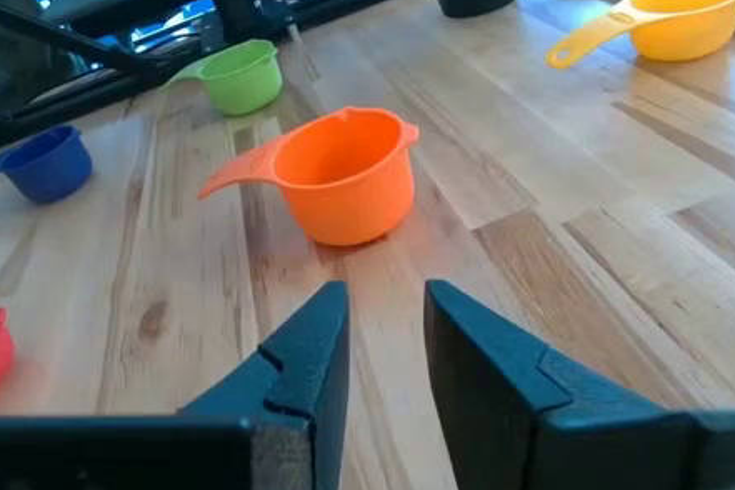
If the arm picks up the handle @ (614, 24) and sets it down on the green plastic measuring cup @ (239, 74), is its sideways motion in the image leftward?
yes

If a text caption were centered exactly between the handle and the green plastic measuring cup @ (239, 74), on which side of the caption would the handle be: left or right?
right

